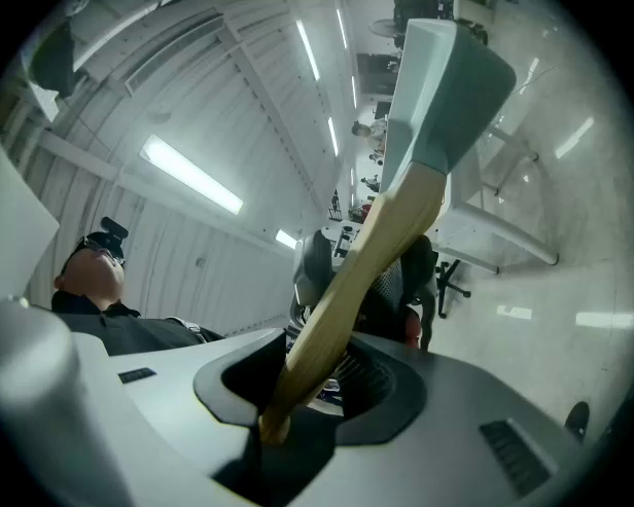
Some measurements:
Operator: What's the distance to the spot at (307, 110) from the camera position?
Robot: 2.71 meters
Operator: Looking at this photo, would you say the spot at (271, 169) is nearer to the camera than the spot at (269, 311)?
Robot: yes
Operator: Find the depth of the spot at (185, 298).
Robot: 1.66 meters
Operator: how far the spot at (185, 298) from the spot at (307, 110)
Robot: 4.24 meters
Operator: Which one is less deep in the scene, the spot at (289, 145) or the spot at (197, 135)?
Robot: the spot at (197, 135)
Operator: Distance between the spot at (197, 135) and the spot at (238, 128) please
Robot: 0.63 meters
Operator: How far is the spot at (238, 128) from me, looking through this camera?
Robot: 1.59 meters
